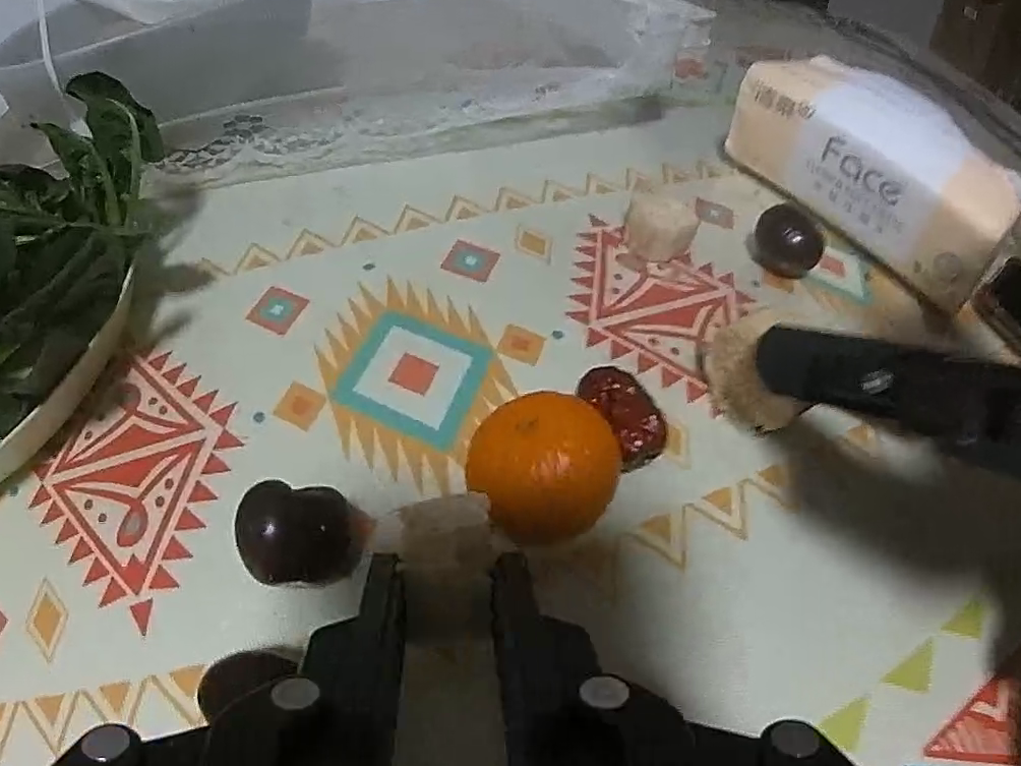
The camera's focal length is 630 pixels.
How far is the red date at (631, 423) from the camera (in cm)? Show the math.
Real span ≈ 2.9 cm
Edges: (597, 367), (654, 459)
Span in the image = sqrt((654 - 597)^2 + (459 - 367)^2) = 108 px
Distance = focal length * real span / span in the image = 630 * 2.9 / 108 = 16.9 cm
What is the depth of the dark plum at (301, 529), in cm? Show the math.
Real span ≈ 2.3 cm
Edges: (295, 584), (307, 486)
Span in the image = sqrt((307 - 295)^2 + (584 - 486)^2) = 99 px
Distance = focal length * real span / span in the image = 630 * 2.3 / 99 = 14.6 cm
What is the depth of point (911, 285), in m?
0.213
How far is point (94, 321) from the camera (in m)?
0.164
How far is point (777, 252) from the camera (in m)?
0.210
